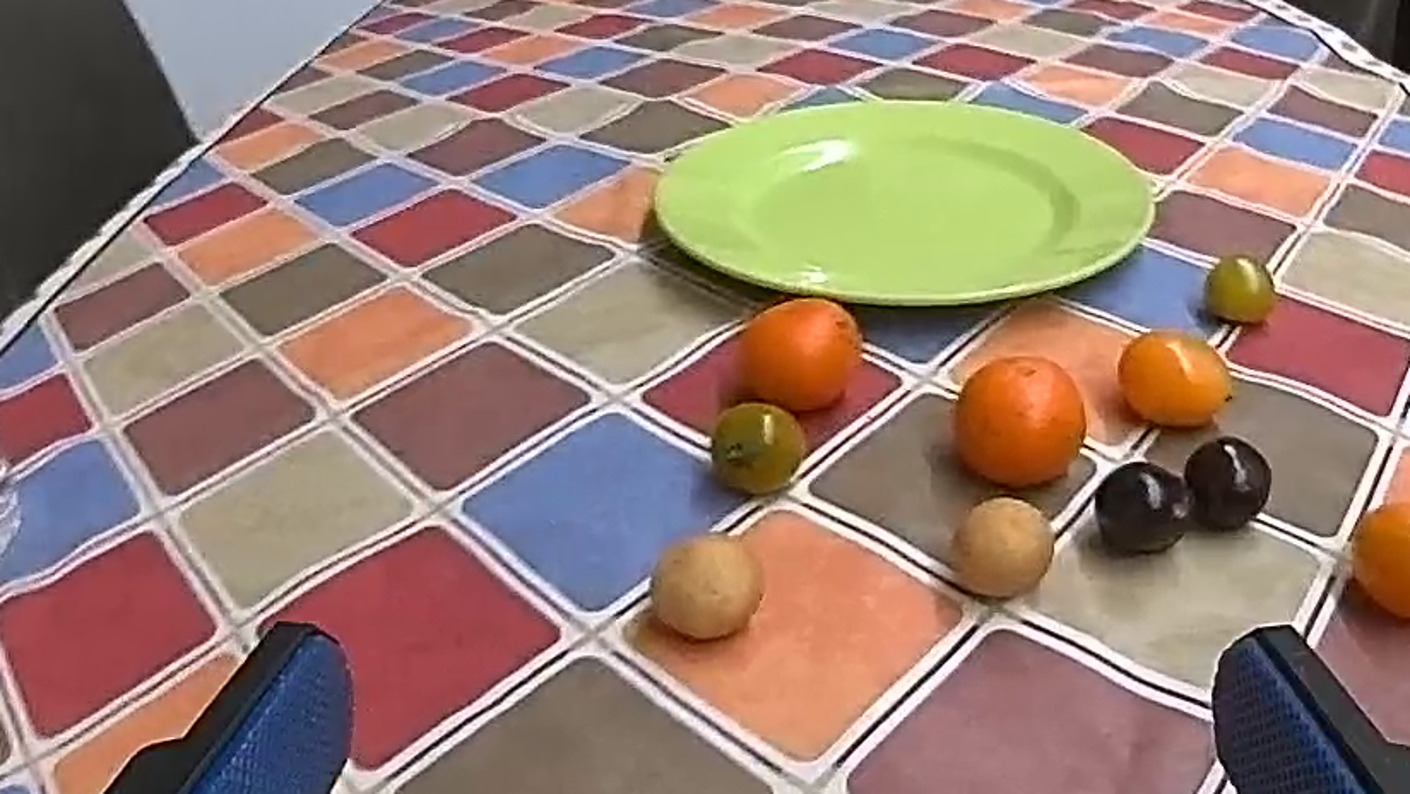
**To move the orange seen at (1017,409) onto the spot of the tan round fruit seen at (704,587) by the shortest path, which way does it go in the image, right or left?**
Left

**If the orange seen at (1017,409) were mistakenly moved to exactly where the tan round fruit seen at (704,587) is, would it shift to the right or left?**
Left

